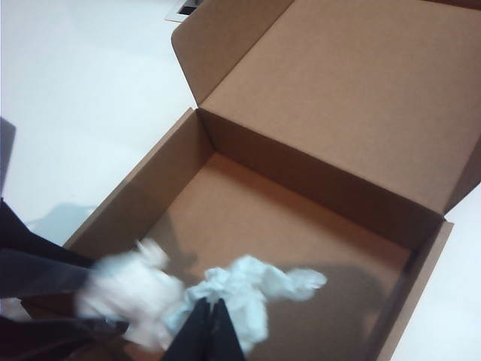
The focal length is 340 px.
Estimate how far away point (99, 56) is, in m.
0.45
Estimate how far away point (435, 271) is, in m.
0.24
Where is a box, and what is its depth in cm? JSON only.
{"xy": [325, 156], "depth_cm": 22.9}
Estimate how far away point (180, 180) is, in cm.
30.5
